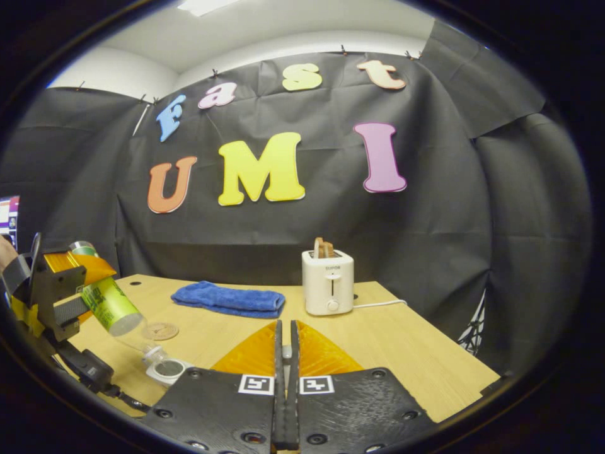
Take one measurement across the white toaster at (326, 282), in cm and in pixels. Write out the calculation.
True span ~ 12.7 cm
Edge pixels: (302, 283), (353, 281)
Span in pixels = sqrt((353 - 302)**2 + (283 - 281)**2) = 51 px
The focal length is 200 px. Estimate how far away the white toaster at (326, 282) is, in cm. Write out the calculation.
Depth = focal length * true span / span in pixels = 200 * 12.7 / 51 = 49.8 cm
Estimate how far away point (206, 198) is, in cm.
80.6
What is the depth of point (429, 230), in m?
0.605
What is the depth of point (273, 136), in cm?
76.6
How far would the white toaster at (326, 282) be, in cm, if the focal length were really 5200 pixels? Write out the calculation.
Depth = focal length * true span / span in pixels = 5200 * 12.7 / 51 = 1294.9 cm
